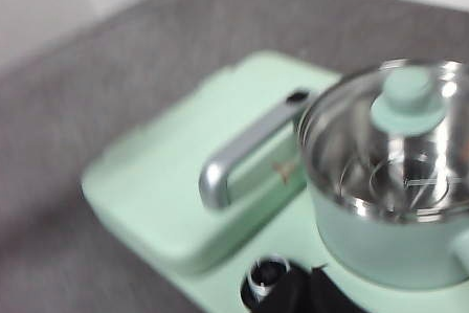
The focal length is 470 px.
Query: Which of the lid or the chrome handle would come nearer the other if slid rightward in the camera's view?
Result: the chrome handle
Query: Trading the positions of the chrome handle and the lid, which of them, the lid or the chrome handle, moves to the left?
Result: the lid
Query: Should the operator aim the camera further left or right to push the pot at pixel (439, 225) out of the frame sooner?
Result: left
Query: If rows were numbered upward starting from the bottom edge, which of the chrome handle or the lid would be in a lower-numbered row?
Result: the chrome handle
